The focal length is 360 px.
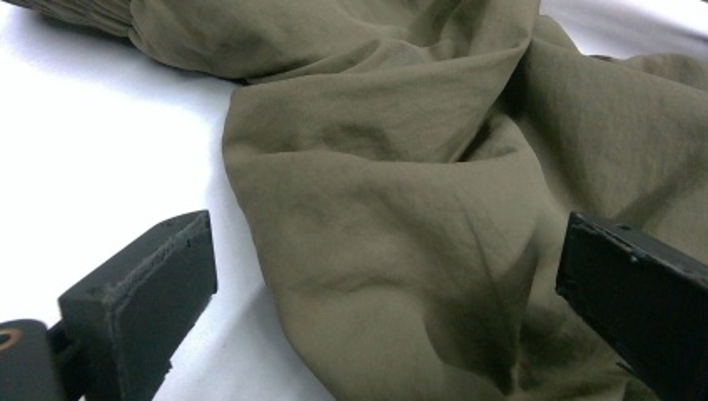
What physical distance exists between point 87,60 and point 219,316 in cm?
15.2

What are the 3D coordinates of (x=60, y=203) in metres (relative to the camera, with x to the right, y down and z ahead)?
(-0.117, 0.001, 0.143)

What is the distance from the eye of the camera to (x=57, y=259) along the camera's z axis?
0.132m

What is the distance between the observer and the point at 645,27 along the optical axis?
0.912 ft

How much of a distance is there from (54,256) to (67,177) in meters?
0.035

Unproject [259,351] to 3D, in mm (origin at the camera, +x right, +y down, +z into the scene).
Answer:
(-34, 54, 129)

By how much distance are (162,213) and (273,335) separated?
0.224ft

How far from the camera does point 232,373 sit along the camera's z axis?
4.88 inches

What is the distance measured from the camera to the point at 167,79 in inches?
7.35

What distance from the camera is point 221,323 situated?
0.131m

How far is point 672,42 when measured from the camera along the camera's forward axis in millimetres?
273

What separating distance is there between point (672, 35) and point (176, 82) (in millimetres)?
356

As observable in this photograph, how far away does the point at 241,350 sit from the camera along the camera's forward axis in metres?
0.128

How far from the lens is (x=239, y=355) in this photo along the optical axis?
0.127m

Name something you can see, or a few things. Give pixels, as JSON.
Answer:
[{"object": "garment", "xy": [401, 167]}]
